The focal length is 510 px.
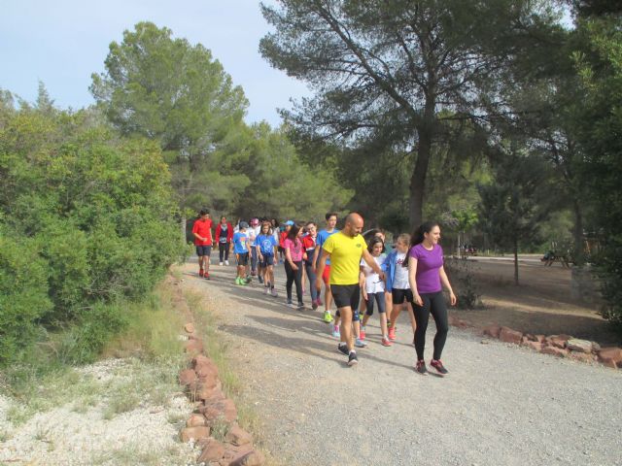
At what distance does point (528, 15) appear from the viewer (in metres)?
12.4

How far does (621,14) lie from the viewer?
10.4 metres

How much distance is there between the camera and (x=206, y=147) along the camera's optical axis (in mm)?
28906

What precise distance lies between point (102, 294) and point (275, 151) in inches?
1188

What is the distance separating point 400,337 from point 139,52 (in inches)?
934

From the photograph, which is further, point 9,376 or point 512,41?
point 512,41

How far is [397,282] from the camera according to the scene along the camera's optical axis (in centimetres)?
734

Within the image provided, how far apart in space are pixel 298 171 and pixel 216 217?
267 inches

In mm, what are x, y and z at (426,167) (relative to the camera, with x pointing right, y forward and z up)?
(3602, 16031, 2052)

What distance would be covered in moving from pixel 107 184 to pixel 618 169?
7.69 m

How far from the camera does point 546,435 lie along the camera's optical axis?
434cm

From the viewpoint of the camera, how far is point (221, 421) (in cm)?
397

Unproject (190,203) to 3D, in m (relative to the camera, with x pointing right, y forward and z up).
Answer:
(-6.76, 28.88, 1.67)

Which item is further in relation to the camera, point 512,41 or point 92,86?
point 92,86

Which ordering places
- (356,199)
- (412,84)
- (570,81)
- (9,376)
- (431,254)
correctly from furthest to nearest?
(356,199), (412,84), (570,81), (431,254), (9,376)

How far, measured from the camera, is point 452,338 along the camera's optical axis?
7.97 m

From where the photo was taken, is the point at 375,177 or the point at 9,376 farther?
the point at 375,177

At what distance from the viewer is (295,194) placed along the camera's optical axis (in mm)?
34781

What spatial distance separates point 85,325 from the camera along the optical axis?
5309 mm

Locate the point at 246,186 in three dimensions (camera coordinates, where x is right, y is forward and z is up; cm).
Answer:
(-420, 3328, 300)

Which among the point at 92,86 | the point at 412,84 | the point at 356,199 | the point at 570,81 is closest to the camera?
the point at 570,81

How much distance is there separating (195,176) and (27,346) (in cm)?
2488

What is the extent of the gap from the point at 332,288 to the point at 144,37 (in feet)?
80.4
